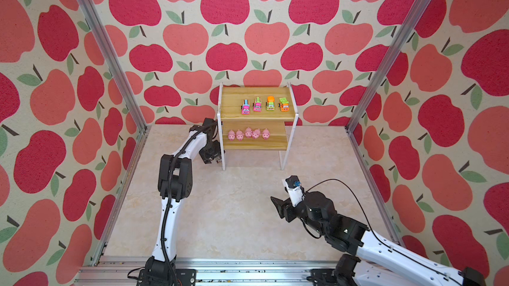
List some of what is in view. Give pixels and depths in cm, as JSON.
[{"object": "multicolour toy car", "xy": [284, 104], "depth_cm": 80.8}]
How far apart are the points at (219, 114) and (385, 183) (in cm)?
79.9
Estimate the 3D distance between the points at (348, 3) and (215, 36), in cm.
52.1
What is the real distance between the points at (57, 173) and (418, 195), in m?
1.240
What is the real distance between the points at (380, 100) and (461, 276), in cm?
78.7
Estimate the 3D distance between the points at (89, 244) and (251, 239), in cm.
62.7
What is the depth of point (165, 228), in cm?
65.7
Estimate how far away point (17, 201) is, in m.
0.550
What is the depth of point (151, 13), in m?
0.834
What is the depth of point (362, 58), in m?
0.964
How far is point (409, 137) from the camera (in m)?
0.845
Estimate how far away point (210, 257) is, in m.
0.809
